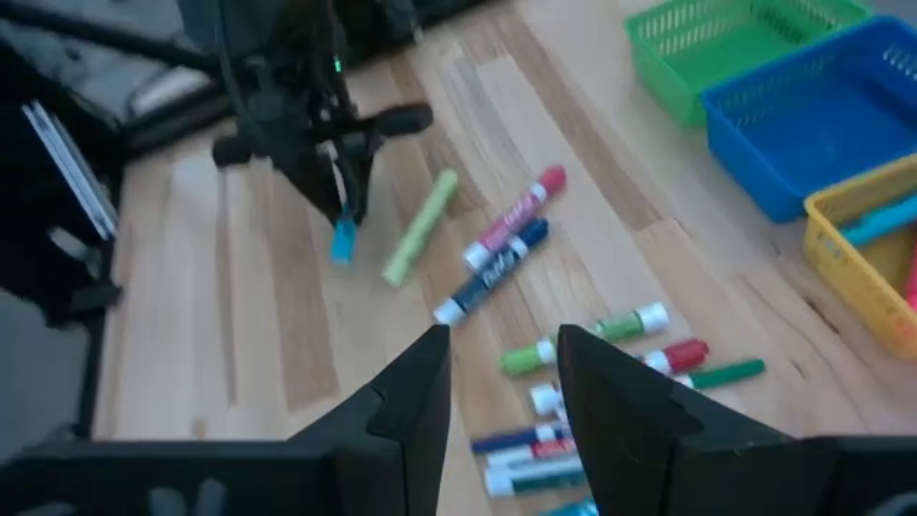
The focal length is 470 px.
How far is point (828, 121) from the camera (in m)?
0.376
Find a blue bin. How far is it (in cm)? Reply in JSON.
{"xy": [813, 116], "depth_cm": 38.2}
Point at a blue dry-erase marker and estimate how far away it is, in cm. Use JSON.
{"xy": [507, 257], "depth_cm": 37.4}
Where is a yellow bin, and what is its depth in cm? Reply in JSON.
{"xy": [864, 273], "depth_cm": 26.9}
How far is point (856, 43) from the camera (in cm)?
35.5
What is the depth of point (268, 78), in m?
0.313
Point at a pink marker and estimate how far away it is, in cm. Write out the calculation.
Pixel: (517, 215)
Edges: (468, 265), (563, 169)
Apparent span = sqrt((563 - 468)^2 + (265 - 169)^2) = 135 px
Actual span: about 12.0 cm
Distance from the camera = focal length * actual span / apparent span = 470 * 12.0 / 135 = 41.8 cm
